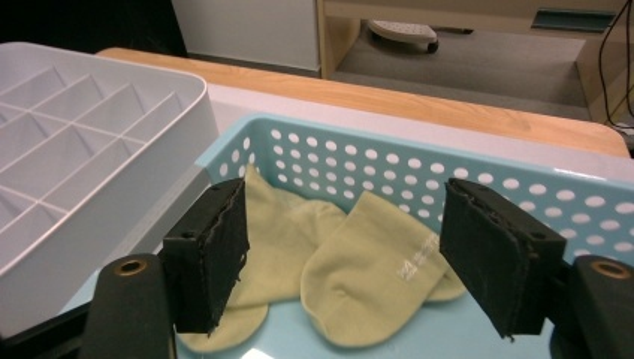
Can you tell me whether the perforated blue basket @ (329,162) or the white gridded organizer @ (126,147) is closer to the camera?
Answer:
The perforated blue basket is closer to the camera.
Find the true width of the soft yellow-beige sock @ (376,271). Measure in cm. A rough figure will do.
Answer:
10 centimetres or so.
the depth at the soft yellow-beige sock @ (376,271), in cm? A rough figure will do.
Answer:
The depth is 23 centimetres.
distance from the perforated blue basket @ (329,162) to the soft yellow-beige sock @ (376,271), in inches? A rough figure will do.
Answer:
Roughly 3 inches.
